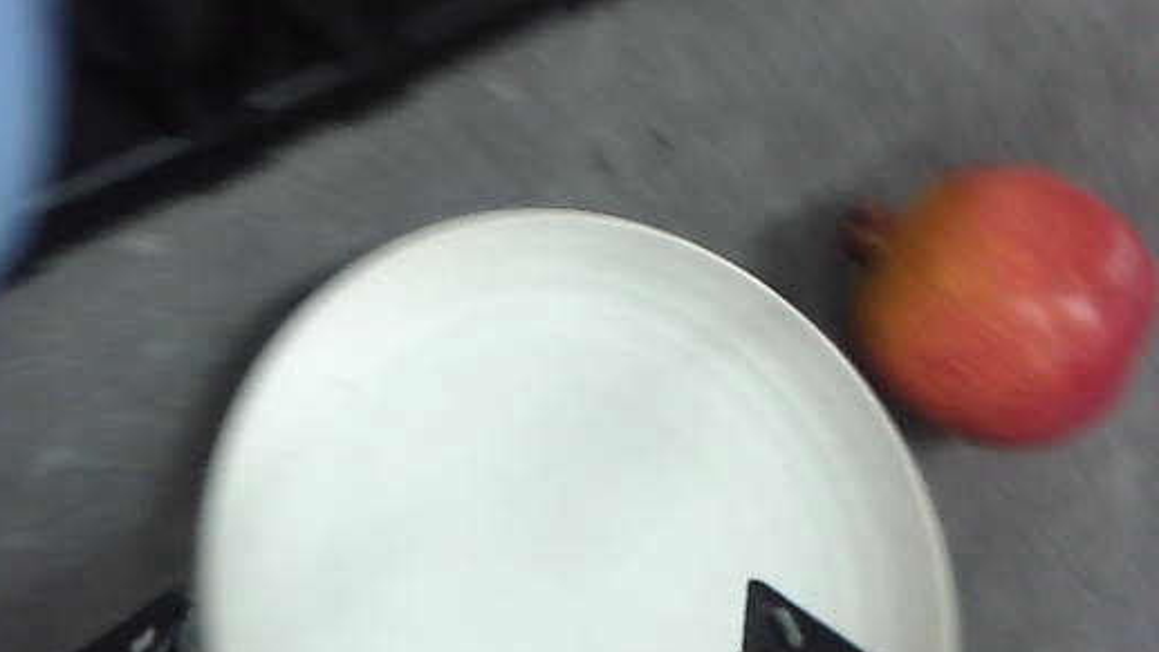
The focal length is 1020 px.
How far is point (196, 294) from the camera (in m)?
0.296
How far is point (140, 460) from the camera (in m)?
0.278
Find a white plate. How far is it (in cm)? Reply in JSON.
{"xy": [514, 462], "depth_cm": 30.0}
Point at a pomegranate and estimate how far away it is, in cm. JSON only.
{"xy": [1007, 290], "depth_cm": 28.4}
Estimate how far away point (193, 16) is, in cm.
27.7
